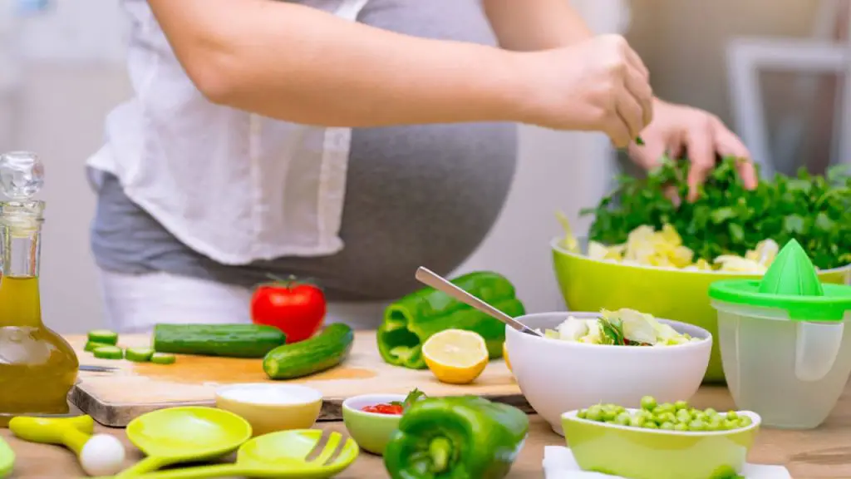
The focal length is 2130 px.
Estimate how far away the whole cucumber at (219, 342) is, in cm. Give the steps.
Edges: (151, 340), (285, 340)
Actual span across the line of sight ≈ 11.3 cm
Span in the image = 285 − 151 = 134 px
Depth = focal length × actual span ÷ span in the image = 2130 × 11.3 ÷ 134 = 179.6 cm
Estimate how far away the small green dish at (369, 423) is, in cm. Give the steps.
Edges: (342, 416), (401, 416)
Actual span across the line of sight ≈ 4.1 cm
Span in the image = 401 − 342 = 59 px
Depth = focal length × actual span ÷ span in the image = 2130 × 4.1 ÷ 59 = 148.0 cm
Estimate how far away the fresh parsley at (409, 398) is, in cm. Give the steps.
Edges: (390, 403), (427, 395)
Actual span across the line of sight ≈ 2.7 cm
Span in the image = √((427 − 390)² + (403 − 395)²) = 38 px
Depth = focal length × actual span ÷ span in the image = 2130 × 2.7 ÷ 38 = 151.3 cm
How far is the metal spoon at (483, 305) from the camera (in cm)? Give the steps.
Edges: (417, 268), (535, 335)
Actual span across the line of sight ≈ 10.2 cm
Span in the image = √((535 − 417)² + (335 − 268)²) = 136 px
Depth = focal length × actual span ÷ span in the image = 2130 × 10.2 ÷ 136 = 159.8 cm
